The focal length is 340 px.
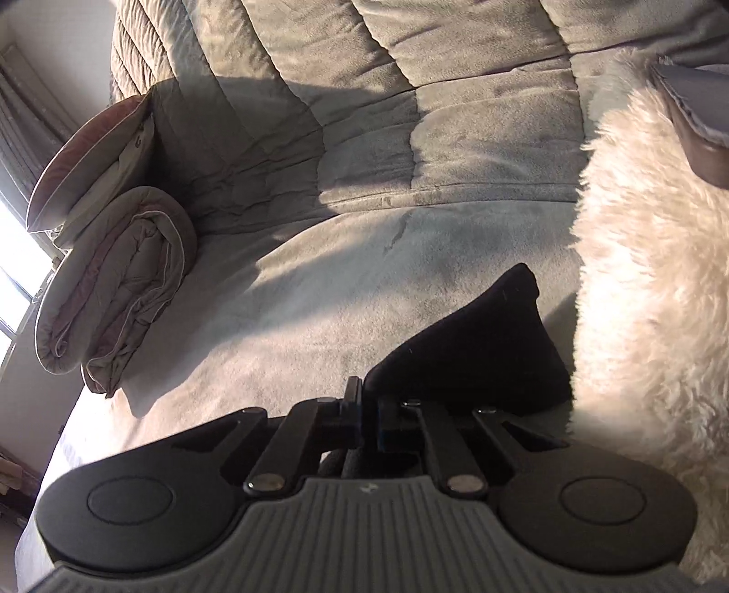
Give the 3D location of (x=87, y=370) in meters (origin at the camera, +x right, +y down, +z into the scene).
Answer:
(-0.637, 0.154, 0.566)

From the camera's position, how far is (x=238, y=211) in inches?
22.51

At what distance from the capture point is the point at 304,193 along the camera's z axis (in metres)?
0.38

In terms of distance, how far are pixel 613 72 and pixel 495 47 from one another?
0.09 metres

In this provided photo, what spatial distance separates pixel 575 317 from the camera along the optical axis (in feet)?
0.48

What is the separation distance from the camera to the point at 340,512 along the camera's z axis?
5.0cm

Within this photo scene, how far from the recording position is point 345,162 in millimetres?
312

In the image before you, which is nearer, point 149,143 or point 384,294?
point 384,294

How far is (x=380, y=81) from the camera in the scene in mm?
259

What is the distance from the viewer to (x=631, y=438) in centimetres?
6.9

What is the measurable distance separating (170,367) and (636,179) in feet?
1.71

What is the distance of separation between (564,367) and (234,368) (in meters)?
0.28

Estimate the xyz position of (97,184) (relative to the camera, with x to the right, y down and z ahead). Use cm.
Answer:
(-61.0, -26.7, 55.2)

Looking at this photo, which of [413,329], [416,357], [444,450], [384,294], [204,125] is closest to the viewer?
[444,450]

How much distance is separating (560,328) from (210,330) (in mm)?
380

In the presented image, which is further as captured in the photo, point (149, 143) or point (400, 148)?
point (149, 143)

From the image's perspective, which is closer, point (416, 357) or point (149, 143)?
point (416, 357)

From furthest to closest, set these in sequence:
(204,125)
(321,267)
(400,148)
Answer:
(204,125)
(321,267)
(400,148)

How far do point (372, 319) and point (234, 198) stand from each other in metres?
0.45

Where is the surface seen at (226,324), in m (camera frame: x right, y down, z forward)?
(-0.164, 0.025, 0.373)

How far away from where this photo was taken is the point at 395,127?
26.9cm

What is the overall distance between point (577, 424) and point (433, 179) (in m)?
0.20

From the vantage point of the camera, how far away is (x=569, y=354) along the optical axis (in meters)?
0.13
